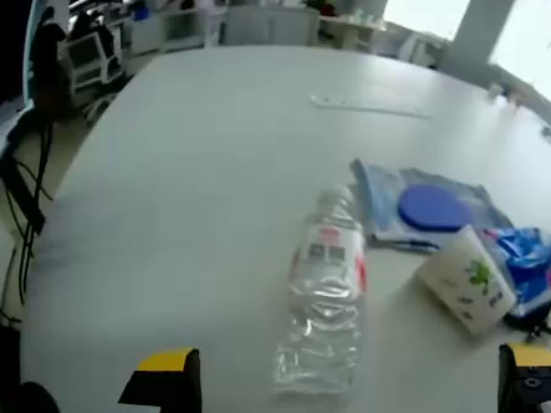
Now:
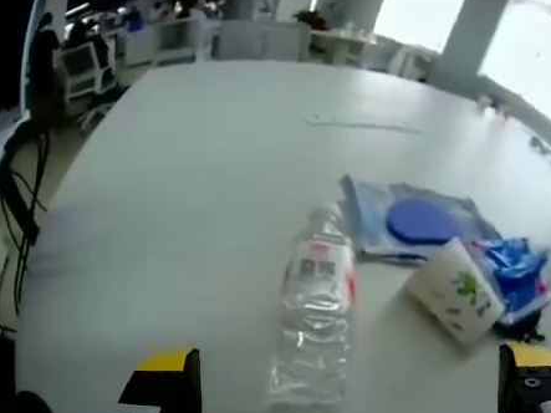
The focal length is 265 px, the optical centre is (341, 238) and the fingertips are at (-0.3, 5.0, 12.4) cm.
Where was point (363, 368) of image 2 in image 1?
[373, 357]
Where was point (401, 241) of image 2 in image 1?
[412, 228]
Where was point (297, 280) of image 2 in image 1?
[306, 265]
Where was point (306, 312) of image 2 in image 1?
[315, 299]
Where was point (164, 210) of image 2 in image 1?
[170, 196]
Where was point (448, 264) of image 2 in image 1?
[460, 252]
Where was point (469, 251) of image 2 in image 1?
[481, 240]
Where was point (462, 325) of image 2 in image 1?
[472, 314]
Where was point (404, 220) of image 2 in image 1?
[416, 206]
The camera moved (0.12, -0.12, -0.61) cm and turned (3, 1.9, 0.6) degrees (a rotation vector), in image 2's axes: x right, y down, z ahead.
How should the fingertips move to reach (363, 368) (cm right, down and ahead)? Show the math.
Same point in image 1: (373, 357)
Lens distortion: too large to triangulate
Depth by eye ≈ 19.4 cm
Right of the camera ≈ 1.8 cm
Down from the camera ≈ 10.4 cm
Offset = (right, down, depth) − fingertips = (1.8, 10.4, 19.4) − (-0.3, 5.0, 12.4) = (2.1, 5.4, 7.0) cm
Would closing now pinch that exact spot? no
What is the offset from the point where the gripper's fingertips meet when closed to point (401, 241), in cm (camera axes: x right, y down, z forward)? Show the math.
Same point in image 1: (412, 228)
Lens distortion: small
Without the rotation = (412, 228) rotated by (-3, -1.9, -0.6) degrees = (403, 241)
Parallax in x = 403 − 401 = 2 px, too small to triangulate
Depth by eye ≈ 29.4 cm
Right of the camera ≈ 6.8 cm
Down from the camera ≈ 0.4 cm
Offset = (right, down, depth) − fingertips = (6.8, 0.4, 29.4) − (-0.3, 5.0, 12.4) = (7.1, -4.6, 17.0) cm
Would closing now pinch that exact spot? no
